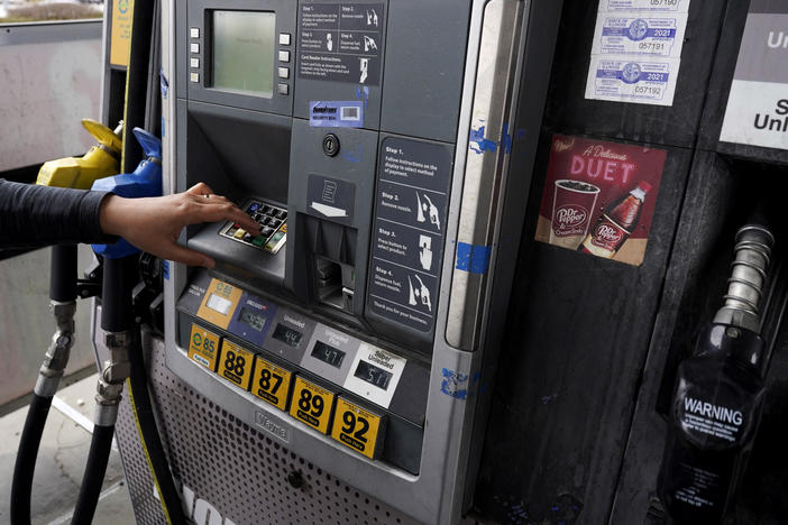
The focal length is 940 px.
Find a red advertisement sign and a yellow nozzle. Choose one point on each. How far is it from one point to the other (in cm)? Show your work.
Red advertisement sign: pixel (599, 197), depth ≈ 102.8 cm
Yellow nozzle: pixel (85, 163), depth ≈ 152.2 cm
Difference across the image ≈ 72.8 cm
Depth difference = 152.2 - 102.8 = 49.4 cm
Total distance = sqrt(difference across the image^2 + depth difference^2) = sqrt(72.8^2 + 49.4^2) = 88.0 cm
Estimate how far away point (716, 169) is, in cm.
96.2
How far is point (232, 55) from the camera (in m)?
1.28
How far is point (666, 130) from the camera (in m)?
0.98
